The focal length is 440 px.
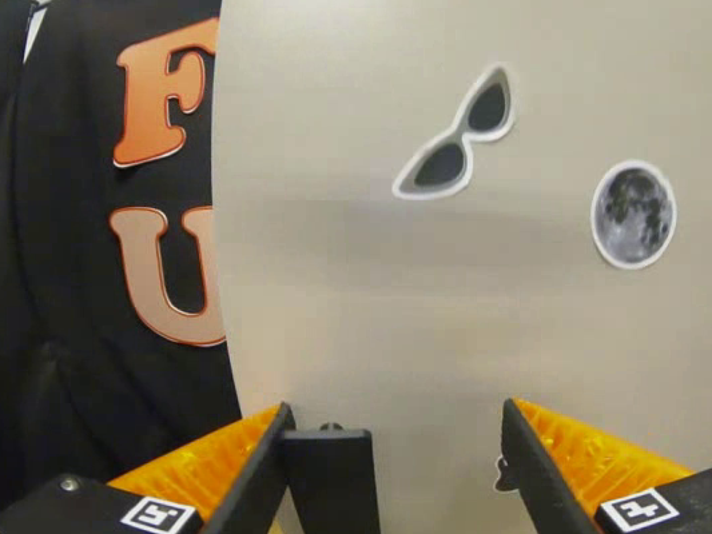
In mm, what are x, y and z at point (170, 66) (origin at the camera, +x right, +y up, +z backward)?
(-410, 473, -780)

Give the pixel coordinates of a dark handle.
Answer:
(334, 507)

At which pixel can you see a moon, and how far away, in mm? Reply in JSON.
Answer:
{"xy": [633, 214], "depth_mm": 152}

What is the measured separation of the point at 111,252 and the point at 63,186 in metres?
0.23

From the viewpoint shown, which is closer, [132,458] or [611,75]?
[611,75]

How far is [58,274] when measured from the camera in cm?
82.5

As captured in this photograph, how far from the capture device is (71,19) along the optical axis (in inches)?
32.50

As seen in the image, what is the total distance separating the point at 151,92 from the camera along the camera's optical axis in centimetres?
79.0

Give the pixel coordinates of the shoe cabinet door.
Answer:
(365,264)

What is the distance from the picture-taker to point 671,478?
76 millimetres

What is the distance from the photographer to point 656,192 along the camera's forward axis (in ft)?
0.49

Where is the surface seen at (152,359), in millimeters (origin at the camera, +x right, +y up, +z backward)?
(-429, -230, -837)

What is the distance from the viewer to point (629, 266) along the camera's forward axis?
15.7 centimetres

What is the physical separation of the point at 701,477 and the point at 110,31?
1243 millimetres

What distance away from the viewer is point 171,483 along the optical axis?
96 mm

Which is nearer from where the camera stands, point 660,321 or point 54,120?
point 660,321

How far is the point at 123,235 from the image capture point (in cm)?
81.8

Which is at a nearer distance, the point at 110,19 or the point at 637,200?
the point at 637,200

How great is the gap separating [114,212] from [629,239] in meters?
0.92

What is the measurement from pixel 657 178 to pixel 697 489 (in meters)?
0.14
